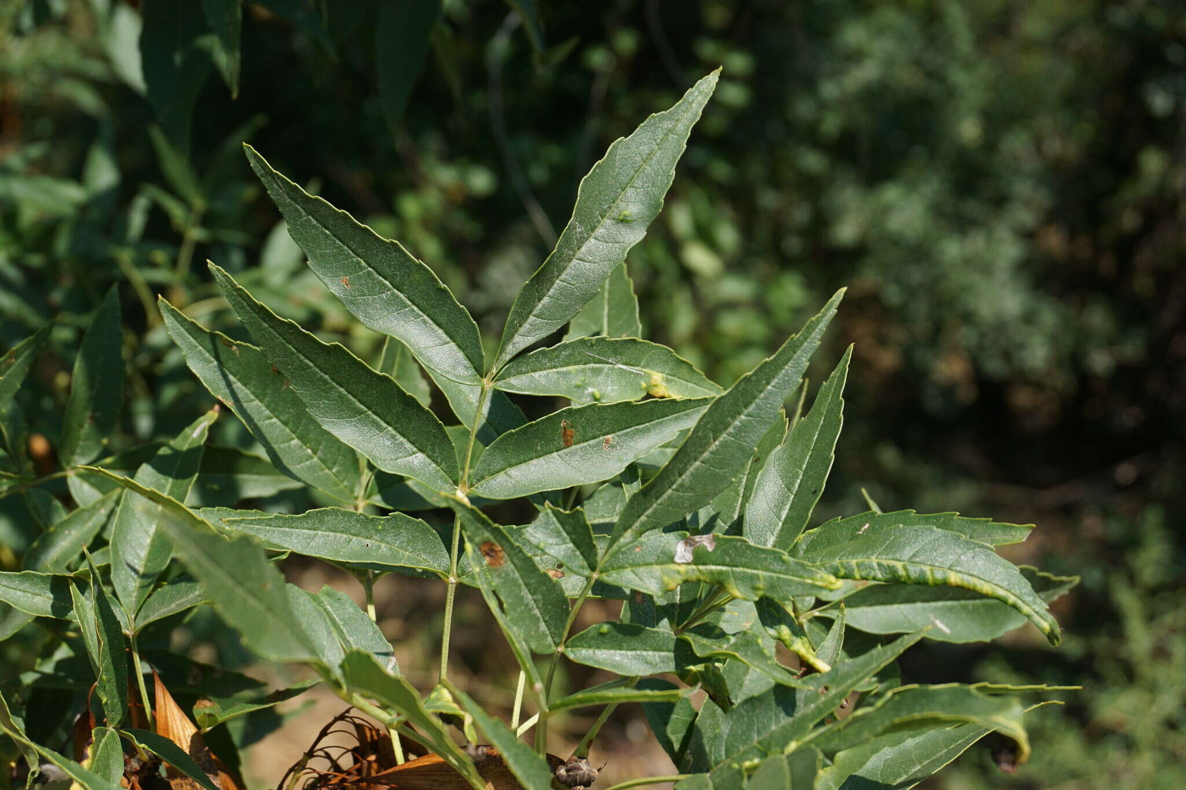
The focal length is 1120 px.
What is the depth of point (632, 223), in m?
0.189
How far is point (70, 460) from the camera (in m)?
0.247
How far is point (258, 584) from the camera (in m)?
0.149
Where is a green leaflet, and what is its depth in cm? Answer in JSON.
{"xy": [605, 223], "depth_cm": 19.0}
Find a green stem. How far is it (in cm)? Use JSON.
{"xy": [554, 662], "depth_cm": 17.9}
